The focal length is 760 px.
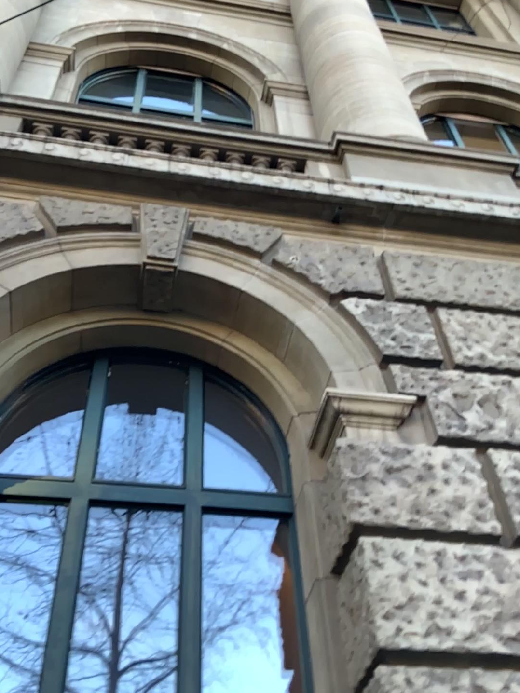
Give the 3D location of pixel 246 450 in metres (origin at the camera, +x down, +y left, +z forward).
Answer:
(0.65, 0.08, 4.77)

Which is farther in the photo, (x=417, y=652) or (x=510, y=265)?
(x=510, y=265)

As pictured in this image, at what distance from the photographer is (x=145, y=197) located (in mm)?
4505

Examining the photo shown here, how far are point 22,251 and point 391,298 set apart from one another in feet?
6.53

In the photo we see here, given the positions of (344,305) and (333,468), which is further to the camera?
(344,305)

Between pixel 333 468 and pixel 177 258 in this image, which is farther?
pixel 177 258

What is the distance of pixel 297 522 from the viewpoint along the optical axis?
360 centimetres

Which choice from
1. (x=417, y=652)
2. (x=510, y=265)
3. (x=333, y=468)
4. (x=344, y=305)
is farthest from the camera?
(x=510, y=265)

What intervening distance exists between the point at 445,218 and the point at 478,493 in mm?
2124

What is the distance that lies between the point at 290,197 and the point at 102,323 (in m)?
1.43

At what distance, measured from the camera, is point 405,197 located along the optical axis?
4731 mm

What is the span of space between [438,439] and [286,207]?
1.88 m

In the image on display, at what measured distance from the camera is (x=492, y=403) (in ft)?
12.2

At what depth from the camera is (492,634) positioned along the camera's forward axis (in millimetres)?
2762

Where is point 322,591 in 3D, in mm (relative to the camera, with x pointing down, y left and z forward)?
(1030, -264, 3237)

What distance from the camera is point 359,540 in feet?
9.94

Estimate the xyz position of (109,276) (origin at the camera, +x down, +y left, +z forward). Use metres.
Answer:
(-0.39, 0.83, 4.21)

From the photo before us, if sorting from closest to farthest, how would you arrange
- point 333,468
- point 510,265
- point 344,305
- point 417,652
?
point 417,652, point 333,468, point 344,305, point 510,265

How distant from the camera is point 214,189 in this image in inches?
183

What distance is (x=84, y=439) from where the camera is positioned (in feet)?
12.5

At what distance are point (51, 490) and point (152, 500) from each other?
0.48 meters

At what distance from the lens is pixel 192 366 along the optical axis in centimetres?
448

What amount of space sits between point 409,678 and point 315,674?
0.64 m
